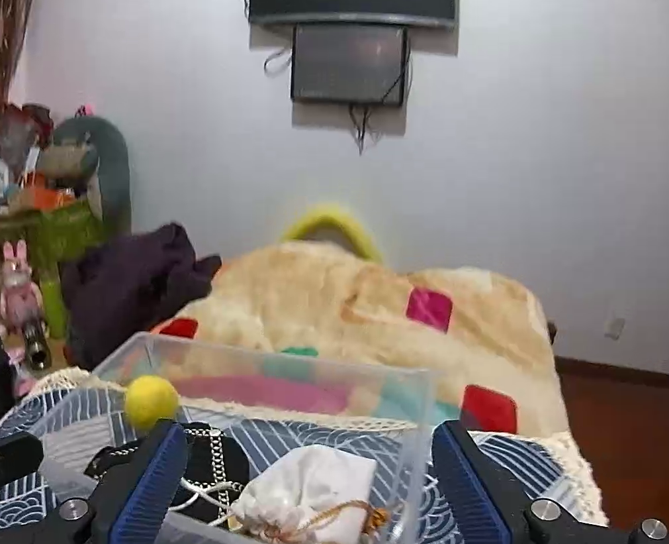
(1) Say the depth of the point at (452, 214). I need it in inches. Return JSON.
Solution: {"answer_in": 58.4}
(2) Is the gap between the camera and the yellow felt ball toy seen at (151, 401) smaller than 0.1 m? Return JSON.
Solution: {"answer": false}
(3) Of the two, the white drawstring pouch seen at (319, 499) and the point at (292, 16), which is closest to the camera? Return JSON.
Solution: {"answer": "white drawstring pouch seen at (319, 499)"}
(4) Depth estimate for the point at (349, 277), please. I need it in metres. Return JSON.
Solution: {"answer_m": 0.798}
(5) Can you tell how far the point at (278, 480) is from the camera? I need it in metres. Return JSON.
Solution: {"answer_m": 0.213}
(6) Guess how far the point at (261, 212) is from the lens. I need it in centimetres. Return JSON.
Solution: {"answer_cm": 162.0}
